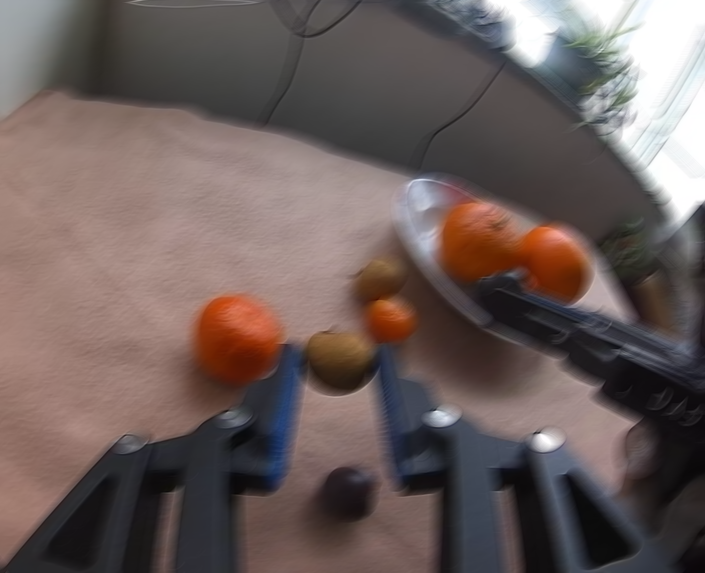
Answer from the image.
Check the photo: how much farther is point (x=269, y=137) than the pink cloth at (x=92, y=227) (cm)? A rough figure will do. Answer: 13 centimeters
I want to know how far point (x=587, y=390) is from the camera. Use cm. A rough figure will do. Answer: 26 centimeters
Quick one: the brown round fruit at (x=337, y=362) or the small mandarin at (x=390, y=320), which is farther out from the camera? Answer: the small mandarin
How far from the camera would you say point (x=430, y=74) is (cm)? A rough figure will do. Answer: 40 centimeters
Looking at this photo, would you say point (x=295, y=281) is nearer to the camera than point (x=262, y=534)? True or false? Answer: false
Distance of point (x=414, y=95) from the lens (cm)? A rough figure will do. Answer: 43 centimeters
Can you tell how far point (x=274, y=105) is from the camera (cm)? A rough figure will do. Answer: 40 centimeters
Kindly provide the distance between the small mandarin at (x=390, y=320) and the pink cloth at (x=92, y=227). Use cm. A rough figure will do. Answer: 19 centimeters
